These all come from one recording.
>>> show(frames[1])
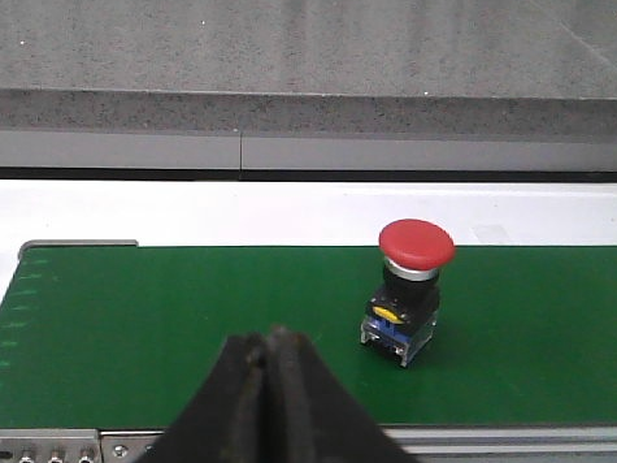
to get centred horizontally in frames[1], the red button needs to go left.
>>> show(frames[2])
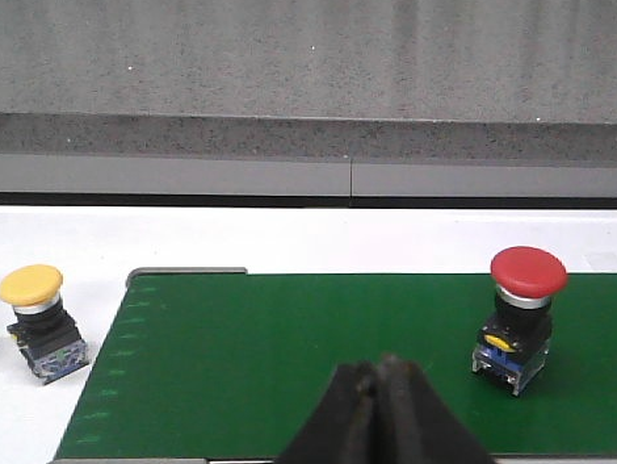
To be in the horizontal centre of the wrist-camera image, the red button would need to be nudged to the left.
